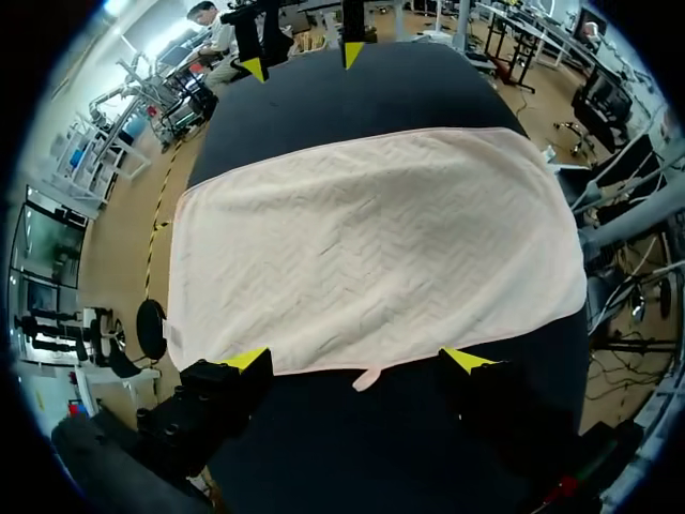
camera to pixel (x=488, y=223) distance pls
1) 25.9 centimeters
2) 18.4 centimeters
1)
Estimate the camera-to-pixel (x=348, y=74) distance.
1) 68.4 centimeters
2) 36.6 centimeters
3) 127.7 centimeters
2)
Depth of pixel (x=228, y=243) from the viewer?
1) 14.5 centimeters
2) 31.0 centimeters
2)
